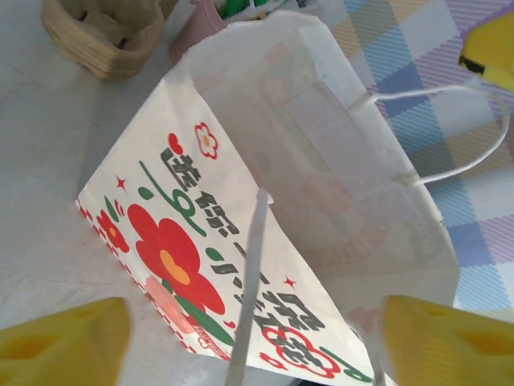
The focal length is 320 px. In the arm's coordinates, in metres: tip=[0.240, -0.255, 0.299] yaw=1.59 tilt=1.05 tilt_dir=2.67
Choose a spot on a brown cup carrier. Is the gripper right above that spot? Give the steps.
Brown cup carrier: pixel (100, 43)
Where the gripper would land: (61, 327)
Gap right in the picture ≈ -0.037 m, after correcting for the viewing angle (in raw pixels, the point is right of the landing spot)
Gap up in the picture ≈ 0.257 m
Picture right, in the arm's axes = (cos(yaw), sin(yaw)) = (cos(1.59), sin(1.59)) = (-0.019, 1.000)
Picture up, in the arm's axes = (-sin(yaw), cos(yaw)) = (-1.000, -0.019)
Move = gap right × picture right + gap up × picture up = -0.037 × (-0.019, 1.000) + 0.257 × (-1.000, -0.019) = (-0.256, -0.042) m
New position = tip + move = (0.240, -0.255) + (-0.256, -0.042) = (-0.016, -0.297) m
Distance to move = √((-0.256)² + (-0.042)²) = 0.259 m
Lined up (within 0.02 m)? 0.259 ≥ 0.02, so no
